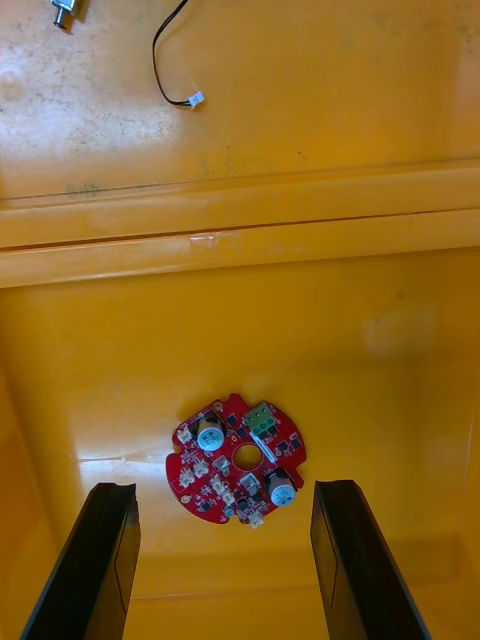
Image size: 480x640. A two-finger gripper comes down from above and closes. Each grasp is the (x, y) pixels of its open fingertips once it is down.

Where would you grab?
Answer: [[161, 480], [258, 400]]

